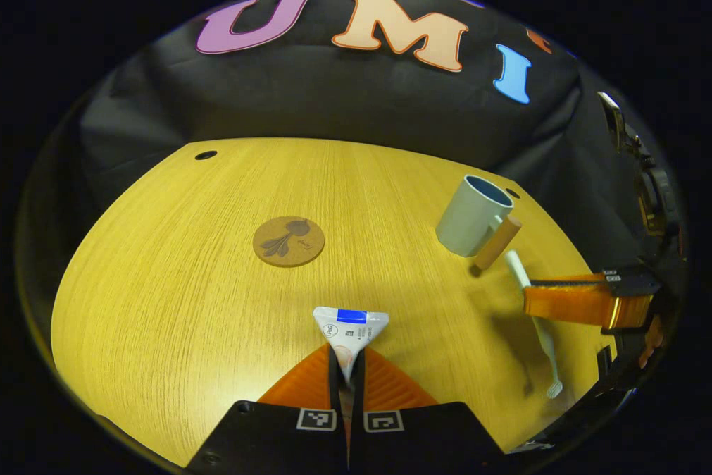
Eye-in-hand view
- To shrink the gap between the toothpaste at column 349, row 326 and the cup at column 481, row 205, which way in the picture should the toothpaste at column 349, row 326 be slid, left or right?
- right
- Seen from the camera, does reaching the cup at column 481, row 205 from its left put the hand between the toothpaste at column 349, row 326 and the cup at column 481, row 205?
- yes
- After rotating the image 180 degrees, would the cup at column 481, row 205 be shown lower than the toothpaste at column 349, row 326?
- yes
